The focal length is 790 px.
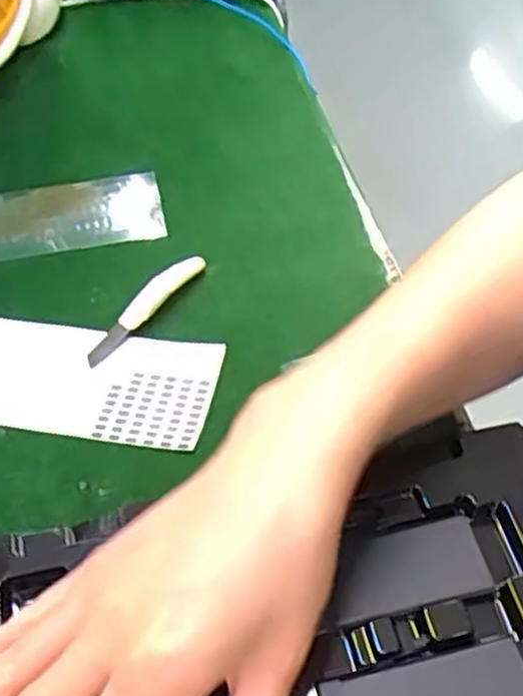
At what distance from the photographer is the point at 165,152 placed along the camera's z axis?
520mm

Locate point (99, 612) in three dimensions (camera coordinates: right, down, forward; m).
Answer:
(-0.053, 0.086, 0.248)

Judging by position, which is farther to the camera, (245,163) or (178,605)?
(245,163)

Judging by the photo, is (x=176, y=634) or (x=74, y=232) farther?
(x=74, y=232)

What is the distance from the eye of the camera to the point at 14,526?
343mm

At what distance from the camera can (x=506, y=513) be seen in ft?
1.031

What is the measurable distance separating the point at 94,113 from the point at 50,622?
36.9cm

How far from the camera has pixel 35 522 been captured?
1.130 ft

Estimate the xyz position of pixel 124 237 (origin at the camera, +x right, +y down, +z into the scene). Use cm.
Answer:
(-7.7, -6.1, 46.5)

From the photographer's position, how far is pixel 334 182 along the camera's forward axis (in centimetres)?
50.3

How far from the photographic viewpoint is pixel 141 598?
0.241 meters

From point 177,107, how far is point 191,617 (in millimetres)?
395

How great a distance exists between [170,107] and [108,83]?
0.046m

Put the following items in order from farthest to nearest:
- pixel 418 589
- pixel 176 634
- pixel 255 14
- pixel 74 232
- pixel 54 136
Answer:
1. pixel 255 14
2. pixel 54 136
3. pixel 74 232
4. pixel 418 589
5. pixel 176 634

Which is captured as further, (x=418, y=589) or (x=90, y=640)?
(x=418, y=589)

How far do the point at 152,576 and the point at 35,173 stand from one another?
0.325 meters

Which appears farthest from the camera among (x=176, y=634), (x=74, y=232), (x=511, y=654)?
(x=74, y=232)

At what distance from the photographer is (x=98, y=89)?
55.0cm

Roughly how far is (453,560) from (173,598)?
13.5cm

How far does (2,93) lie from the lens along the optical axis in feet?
1.789

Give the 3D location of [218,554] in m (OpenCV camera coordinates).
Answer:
(-0.014, 0.065, 0.243)

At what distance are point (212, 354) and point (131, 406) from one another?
0.049 meters

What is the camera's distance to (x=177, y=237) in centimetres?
46.7
